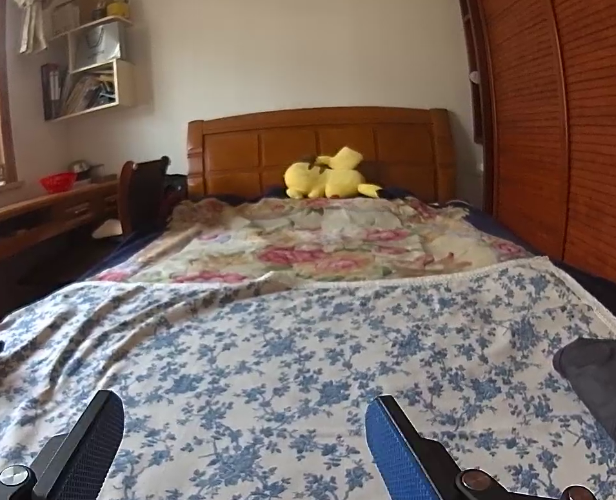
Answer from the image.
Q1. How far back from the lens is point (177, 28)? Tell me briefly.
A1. About 2.01 m from the camera.

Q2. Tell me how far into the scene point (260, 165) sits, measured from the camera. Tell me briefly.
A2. Roughly 2.09 m.

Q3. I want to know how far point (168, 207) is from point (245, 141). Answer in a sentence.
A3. My estimate is 0.57 m.

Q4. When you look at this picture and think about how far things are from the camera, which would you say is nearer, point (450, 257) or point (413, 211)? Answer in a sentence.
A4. Point (450, 257) is nearer.

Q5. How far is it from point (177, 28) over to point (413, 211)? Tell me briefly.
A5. Looks like 1.69 m.

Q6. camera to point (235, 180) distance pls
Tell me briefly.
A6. 2.11 m or so.

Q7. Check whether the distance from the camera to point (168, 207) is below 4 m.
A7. yes

